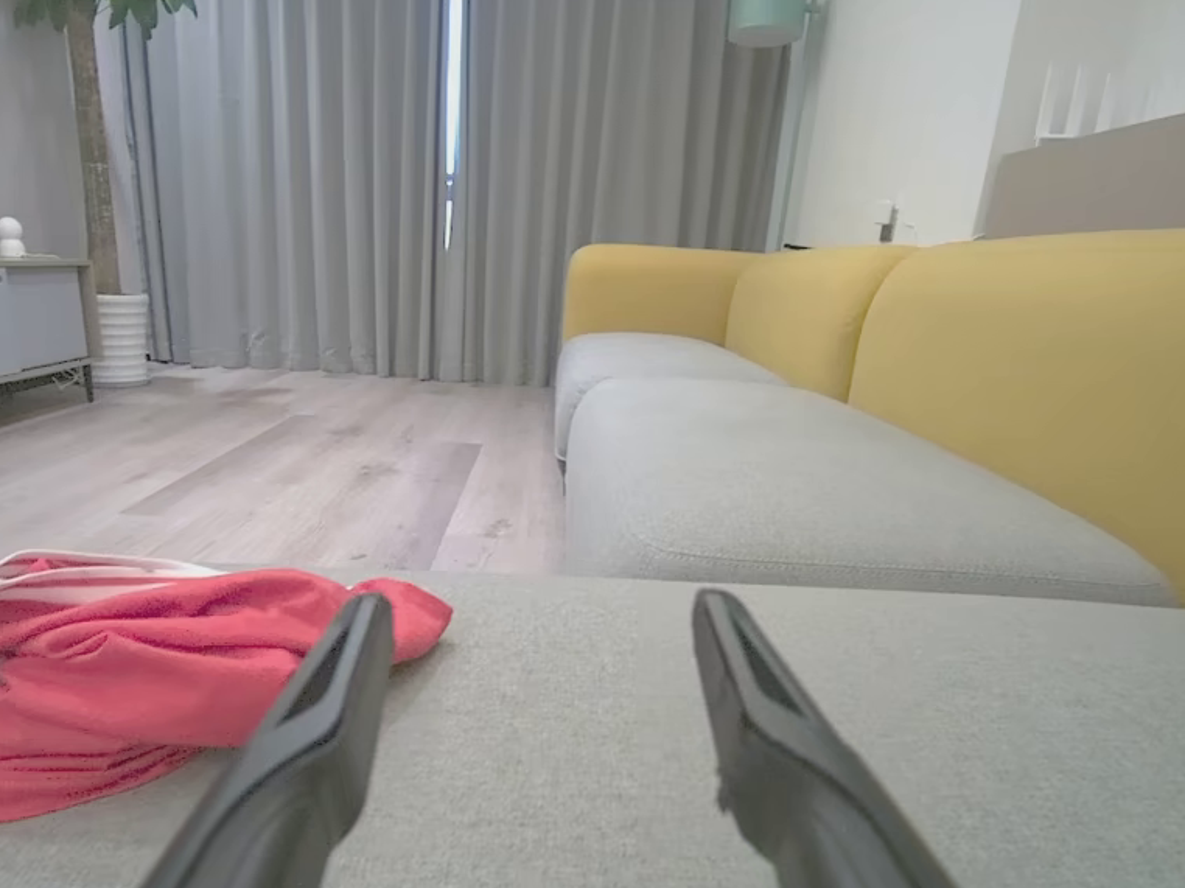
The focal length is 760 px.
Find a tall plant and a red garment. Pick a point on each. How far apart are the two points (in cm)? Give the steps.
Tall plant: at (72, 2), depth ≈ 264.2 cm
Red garment: at (146, 671), depth ≈ 26.6 cm
Offset across the image ≈ 255.3 cm
Depth offset = 264.2 - 26.6 = 237.6 cm
Total distance = sqrt(offset across the image^2 + depth offset^2) = sqrt(255.3^2 + 237.6^2) = 348.8 cm
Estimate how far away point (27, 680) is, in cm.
26.9
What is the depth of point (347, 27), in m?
3.28
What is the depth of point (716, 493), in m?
0.79
